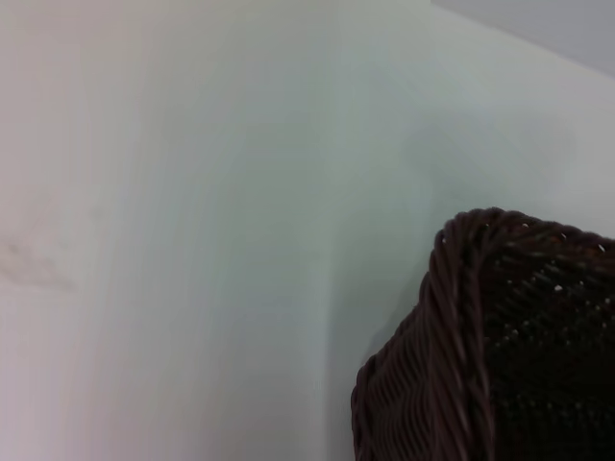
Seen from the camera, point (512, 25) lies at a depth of 45 cm.
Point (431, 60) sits 41 cm from the camera.
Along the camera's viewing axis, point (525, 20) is 45 cm out.
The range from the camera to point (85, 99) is 31 cm.
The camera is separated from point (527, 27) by 45 cm.
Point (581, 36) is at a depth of 46 cm.
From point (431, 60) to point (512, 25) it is 9 cm.
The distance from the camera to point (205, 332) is 29 cm.
